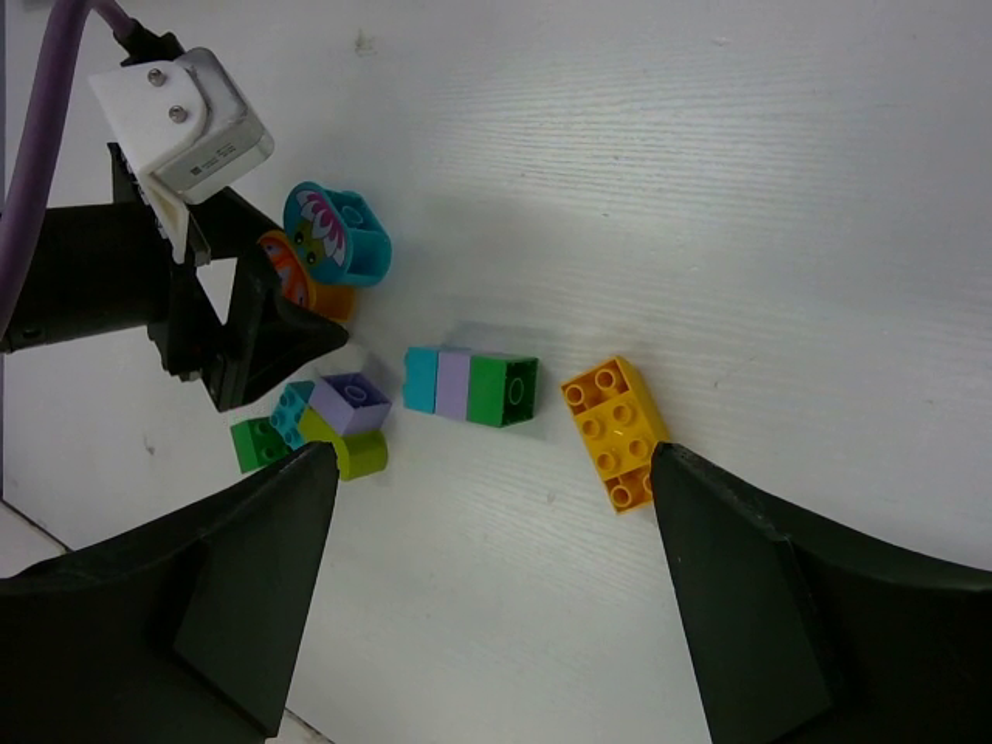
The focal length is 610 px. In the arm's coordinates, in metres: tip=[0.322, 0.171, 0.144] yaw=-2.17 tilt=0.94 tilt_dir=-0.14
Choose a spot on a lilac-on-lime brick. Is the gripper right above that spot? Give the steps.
Lilac-on-lime brick: at (352, 406)
Going straight down, the gripper lands at: (657, 403)
Offset right in the picture ~ -0.161 m
Offset up in the picture ~ -0.008 m
Picture right, in the arm's axes = (cos(yaw), sin(yaw)) = (cos(-2.17), sin(-2.17)) = (-0.564, -0.826)
Picture up, in the arm's axes = (-sin(yaw), cos(yaw)) = (0.826, -0.564)
Move = offset right * picture right + offset up * picture up = -0.161 * (-0.564, -0.826) + (-0.008) * (0.826, -0.564) = (0.084, 0.137) m
New position = tip + move = (0.322, 0.171) + (0.084, 0.137) = (0.406, 0.308) m
Distance to move = sqrt(0.084**2 + 0.137**2) = 0.161 m
Lined up (within 0.02 m)? 0.161 >= 0.02, so no
